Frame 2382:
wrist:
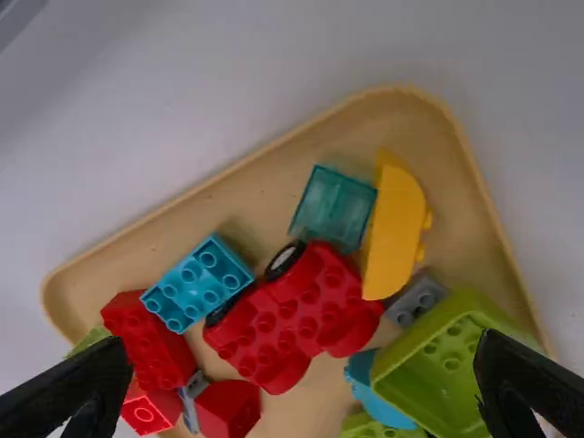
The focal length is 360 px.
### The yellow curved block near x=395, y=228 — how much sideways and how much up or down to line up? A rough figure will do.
4cm right and 0cm up

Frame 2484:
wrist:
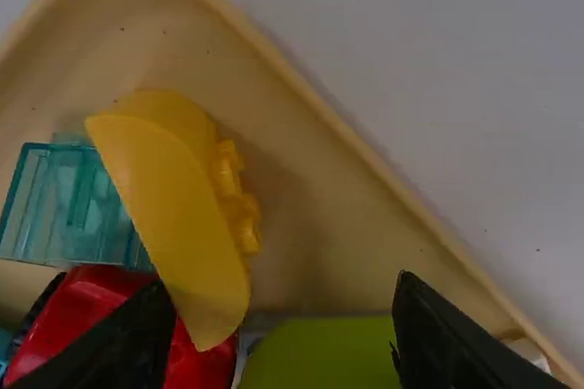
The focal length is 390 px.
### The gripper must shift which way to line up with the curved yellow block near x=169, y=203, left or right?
left

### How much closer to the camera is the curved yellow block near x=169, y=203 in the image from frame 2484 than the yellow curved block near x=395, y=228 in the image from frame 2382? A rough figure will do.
7cm

